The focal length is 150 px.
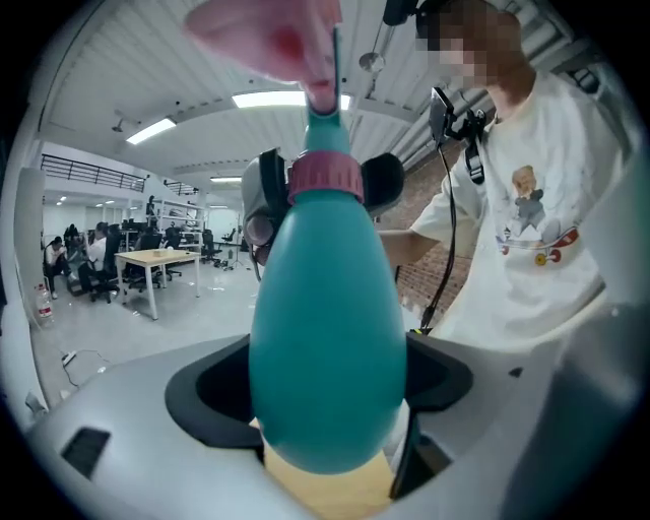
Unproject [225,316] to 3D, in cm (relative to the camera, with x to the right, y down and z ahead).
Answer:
(-143.0, 82.2, 193.4)

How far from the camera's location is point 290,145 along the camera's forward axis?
2557mm

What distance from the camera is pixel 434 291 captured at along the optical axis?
1.608m

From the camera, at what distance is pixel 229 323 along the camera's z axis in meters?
1.794

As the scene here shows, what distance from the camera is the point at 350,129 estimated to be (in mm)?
2054

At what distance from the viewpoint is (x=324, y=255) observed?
5.8 cm

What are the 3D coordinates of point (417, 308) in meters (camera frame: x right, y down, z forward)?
(1.265, 0.658, 1.846)

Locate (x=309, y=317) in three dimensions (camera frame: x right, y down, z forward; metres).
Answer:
(-0.005, 0.020, 0.051)

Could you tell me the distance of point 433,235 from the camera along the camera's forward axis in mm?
307

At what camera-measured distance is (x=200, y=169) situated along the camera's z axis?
9.760 ft

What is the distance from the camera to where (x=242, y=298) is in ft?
8.493

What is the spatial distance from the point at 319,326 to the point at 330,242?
0.104ft

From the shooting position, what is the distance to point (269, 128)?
2.019 metres
